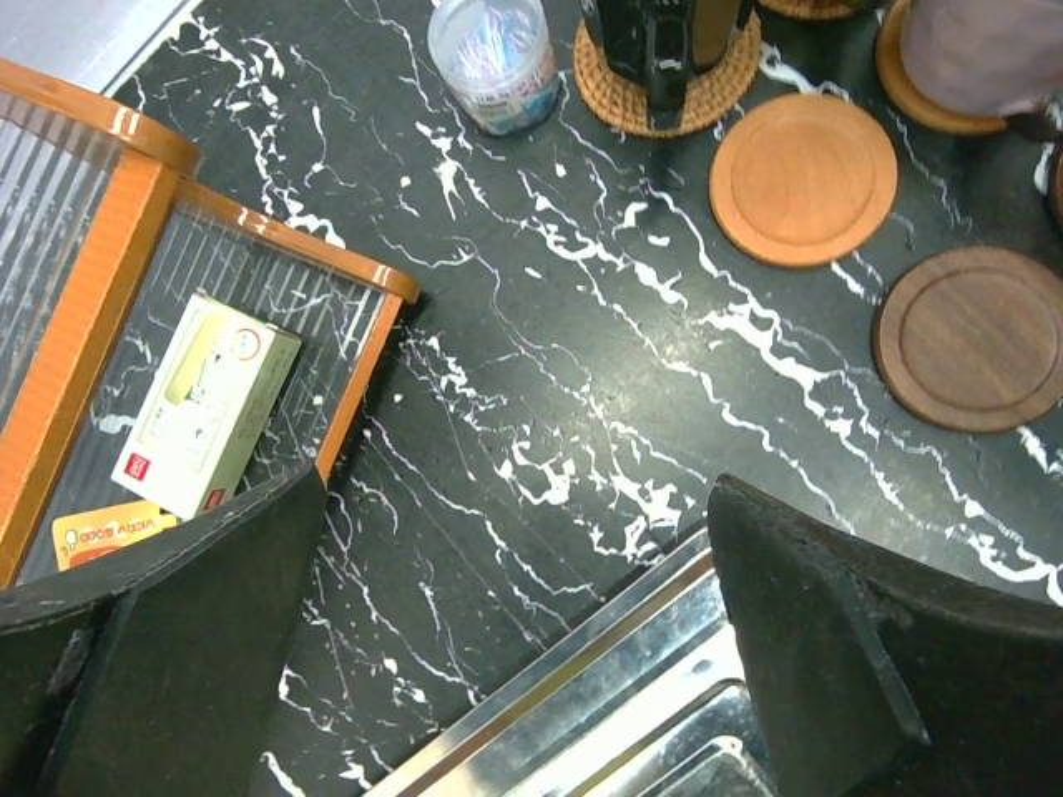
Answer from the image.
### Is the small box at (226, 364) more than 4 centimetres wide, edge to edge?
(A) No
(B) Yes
(B)

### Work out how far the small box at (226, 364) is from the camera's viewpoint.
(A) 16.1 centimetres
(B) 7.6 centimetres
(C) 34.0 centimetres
(C)

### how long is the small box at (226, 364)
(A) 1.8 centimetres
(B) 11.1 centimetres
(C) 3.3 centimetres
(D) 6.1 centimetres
(B)

